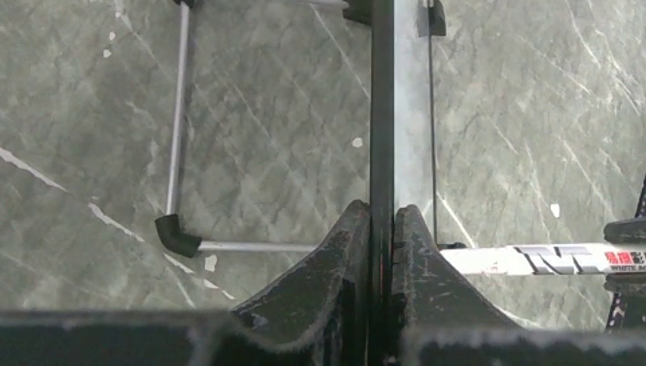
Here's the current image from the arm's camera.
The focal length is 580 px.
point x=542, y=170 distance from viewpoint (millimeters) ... 408
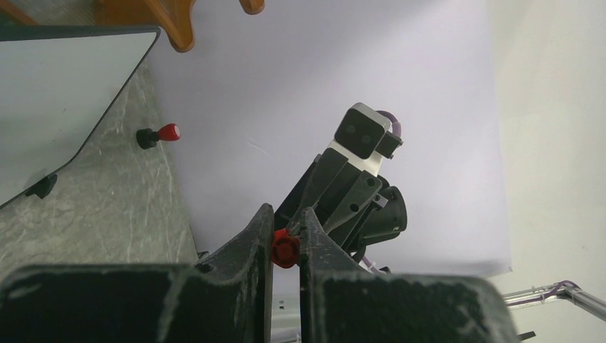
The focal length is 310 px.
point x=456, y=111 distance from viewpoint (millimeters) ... 802
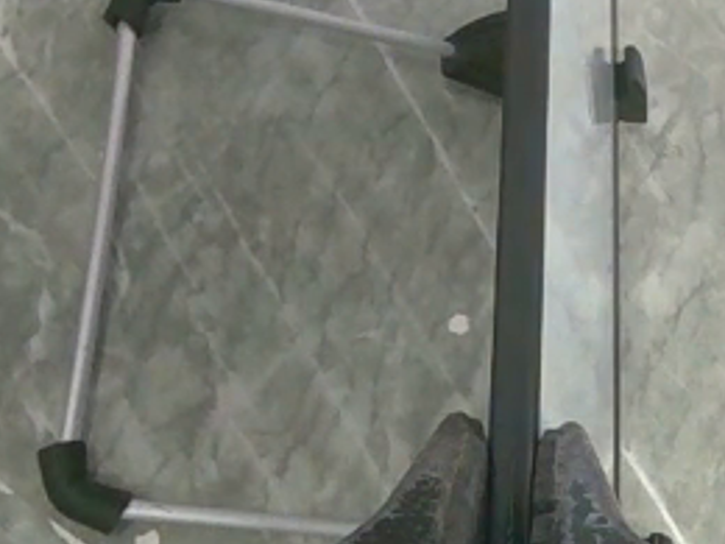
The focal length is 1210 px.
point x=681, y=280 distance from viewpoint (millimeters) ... 404
